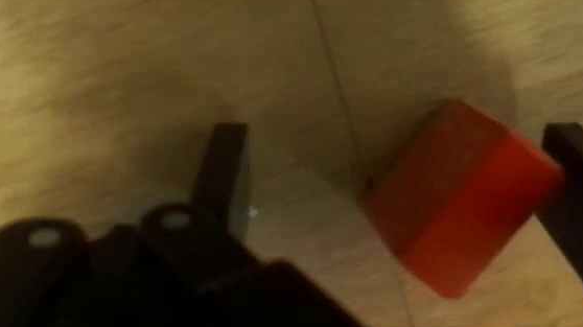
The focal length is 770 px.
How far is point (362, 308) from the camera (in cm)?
17.7
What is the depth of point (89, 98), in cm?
15.4
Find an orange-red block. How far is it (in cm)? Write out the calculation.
Position in the image: (470, 179)
Endpoints: (399, 259), (515, 131)
Span in the image = sqrt((515 - 399)^2 + (259 - 131)^2) = 173 px
Physical span ≈ 3.2 cm
Distance = focal length * physical span / span in the image = 770 * 3.2 / 173 = 14.2 cm
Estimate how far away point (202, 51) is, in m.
0.155
